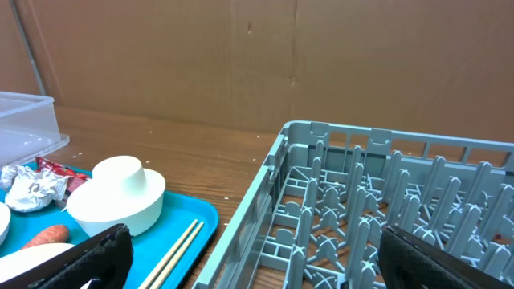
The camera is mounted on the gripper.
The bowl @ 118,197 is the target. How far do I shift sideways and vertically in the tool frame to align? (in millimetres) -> left 170 millimetres, then down 123 millimetres
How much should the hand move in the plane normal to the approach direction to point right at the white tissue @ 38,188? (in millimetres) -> left 312 millimetres, then down 141 millimetres
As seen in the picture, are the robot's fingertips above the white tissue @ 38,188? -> no
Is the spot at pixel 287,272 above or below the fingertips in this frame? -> below
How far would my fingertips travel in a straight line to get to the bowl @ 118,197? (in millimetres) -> 284 millimetres
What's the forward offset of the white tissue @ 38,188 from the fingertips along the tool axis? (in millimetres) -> 236 millimetres
